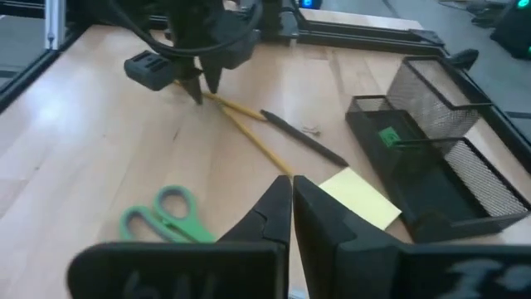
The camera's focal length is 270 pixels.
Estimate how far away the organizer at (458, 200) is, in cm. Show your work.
Actual size ≈ 21.7 cm
Edges: (396, 73), (486, 233)
Size in pixels = √((486 − 396)² + (233 − 73)²) = 184 px
Distance = focal length × actual size / size in pixels = 270 × 21.7 / 184 = 31.8 cm
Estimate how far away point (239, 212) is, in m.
0.286
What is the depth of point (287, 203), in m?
0.077
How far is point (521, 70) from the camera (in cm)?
239.0
